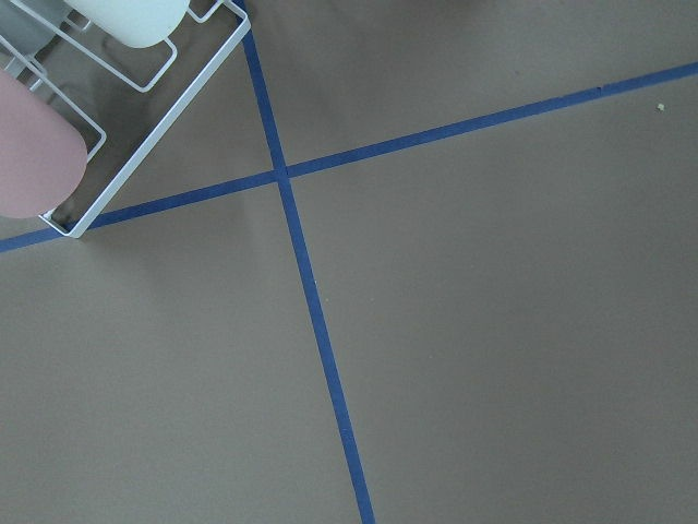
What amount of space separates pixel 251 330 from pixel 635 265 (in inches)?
11.93

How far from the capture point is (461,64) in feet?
1.341

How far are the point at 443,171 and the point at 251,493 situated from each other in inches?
11.35

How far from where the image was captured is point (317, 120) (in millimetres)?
406

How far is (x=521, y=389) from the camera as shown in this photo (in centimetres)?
38.8

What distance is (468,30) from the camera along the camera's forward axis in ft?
1.349

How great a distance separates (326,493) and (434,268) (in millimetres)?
190

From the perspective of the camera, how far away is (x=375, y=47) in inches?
16.16

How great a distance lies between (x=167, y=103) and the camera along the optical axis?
0.405m

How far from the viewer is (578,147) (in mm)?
403

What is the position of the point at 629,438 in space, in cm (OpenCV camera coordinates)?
(21.3, 13.2, 38.5)

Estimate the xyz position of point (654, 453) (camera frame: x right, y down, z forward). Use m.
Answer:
(0.232, 0.143, 0.384)

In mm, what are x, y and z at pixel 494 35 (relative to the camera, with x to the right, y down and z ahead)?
(117, -186, 411)

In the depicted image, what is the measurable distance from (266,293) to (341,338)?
68 mm

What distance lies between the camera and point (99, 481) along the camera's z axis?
0.384 metres

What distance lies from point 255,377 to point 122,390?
0.337 ft

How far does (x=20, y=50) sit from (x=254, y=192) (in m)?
0.217

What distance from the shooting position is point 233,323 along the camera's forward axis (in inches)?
15.49
